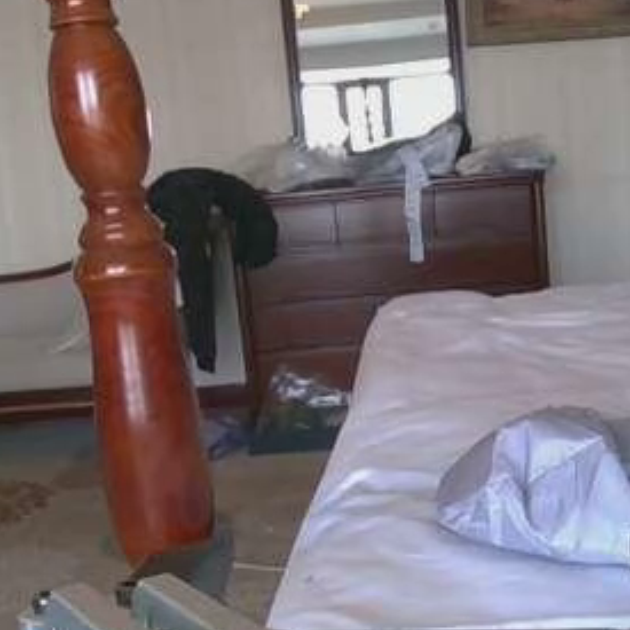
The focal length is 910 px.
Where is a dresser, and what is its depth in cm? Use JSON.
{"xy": [308, 305], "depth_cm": 340.1}
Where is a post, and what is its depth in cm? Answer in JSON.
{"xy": [156, 470], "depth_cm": 79.5}
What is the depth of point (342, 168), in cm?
339.6
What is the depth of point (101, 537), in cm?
248.8
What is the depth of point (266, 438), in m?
3.226
